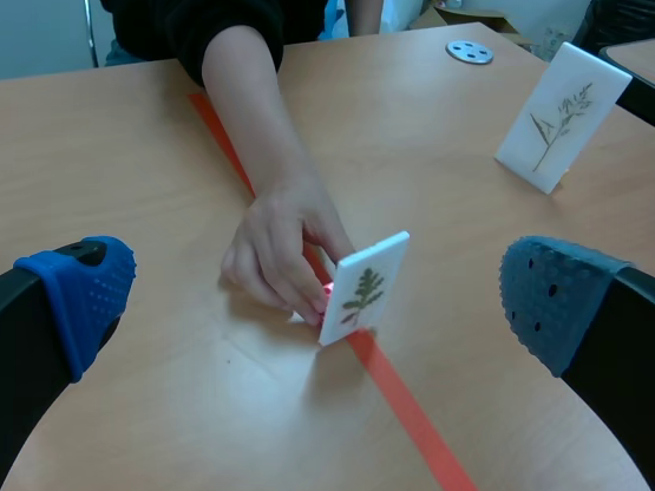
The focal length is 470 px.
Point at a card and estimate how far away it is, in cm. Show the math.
Location: (580, 87)
Endpoints: (520, 176), (599, 59)
Apparent span = √((599 − 520)² + (176 − 59)²) = 141 px
True span ≈ 14.4 cm
Depth = focal length × true span ÷ apparent span = 470 × 14.4 ÷ 141 = 48.0 cm
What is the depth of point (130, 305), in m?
0.364
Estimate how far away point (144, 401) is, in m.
0.314
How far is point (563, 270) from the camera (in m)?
0.090
